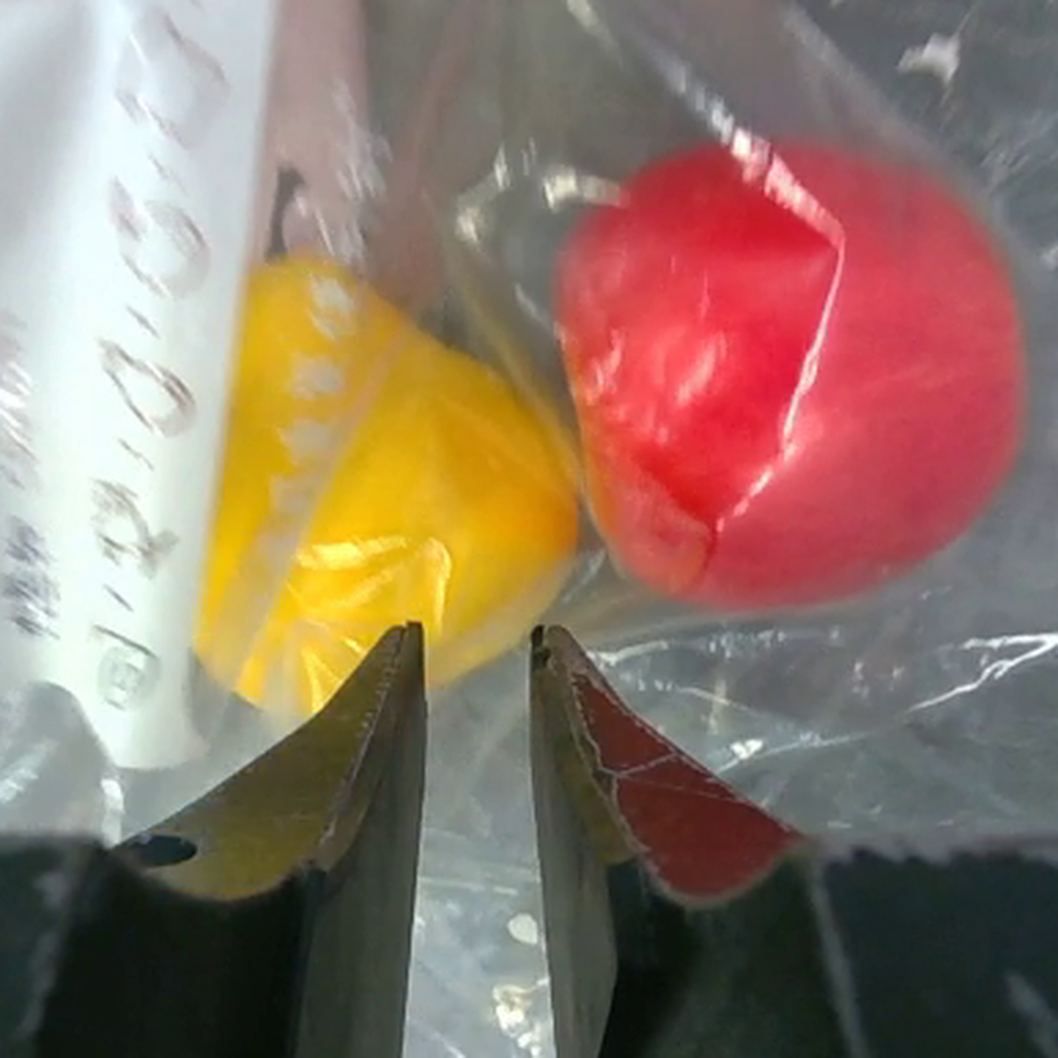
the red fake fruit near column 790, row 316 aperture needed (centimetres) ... 7.4
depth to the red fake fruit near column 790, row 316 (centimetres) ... 16.8
